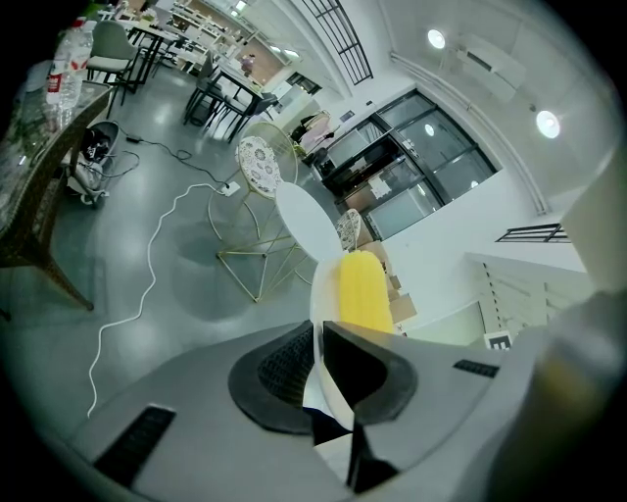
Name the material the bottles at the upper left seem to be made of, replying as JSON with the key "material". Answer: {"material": "clear plastic"}
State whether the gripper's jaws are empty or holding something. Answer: Holding something
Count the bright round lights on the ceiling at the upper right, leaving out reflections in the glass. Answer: Two
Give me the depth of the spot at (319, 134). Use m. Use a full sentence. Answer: From the look of it, the spot at (319, 134) is 3.74 m from the camera.
